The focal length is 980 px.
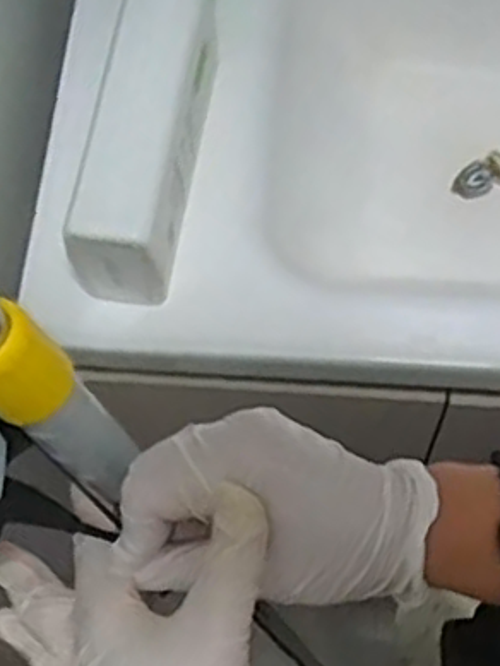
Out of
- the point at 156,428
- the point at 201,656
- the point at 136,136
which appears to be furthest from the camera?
the point at 156,428

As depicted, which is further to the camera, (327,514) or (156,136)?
(156,136)

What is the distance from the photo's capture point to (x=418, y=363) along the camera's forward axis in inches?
25.57

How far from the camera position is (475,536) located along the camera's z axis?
1.178 feet

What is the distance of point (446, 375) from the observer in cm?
66.0

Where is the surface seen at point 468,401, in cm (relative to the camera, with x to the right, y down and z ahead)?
(15.9, 5.1, 70.4)

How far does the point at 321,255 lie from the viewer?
84.4 cm

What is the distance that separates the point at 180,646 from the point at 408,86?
0.648m

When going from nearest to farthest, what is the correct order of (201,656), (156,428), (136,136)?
1. (201,656)
2. (136,136)
3. (156,428)

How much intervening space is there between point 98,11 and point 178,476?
0.553 m

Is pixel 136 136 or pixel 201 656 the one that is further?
pixel 136 136

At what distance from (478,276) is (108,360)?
1.207ft

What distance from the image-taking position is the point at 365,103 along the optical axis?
872mm

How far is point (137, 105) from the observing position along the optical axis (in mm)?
647

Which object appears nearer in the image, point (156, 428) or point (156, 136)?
point (156, 136)

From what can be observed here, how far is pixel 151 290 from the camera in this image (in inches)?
25.86

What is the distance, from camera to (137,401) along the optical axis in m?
0.829

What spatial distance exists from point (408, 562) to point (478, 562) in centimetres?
2.7

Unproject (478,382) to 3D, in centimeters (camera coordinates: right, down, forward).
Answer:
(15.8, 3.5, 66.6)

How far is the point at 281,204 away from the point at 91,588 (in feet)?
1.698

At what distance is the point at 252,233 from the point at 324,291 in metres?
0.075

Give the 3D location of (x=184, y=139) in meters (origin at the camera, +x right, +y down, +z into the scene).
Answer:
(-0.043, -0.126, 0.659)

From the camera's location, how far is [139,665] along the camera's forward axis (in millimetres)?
335
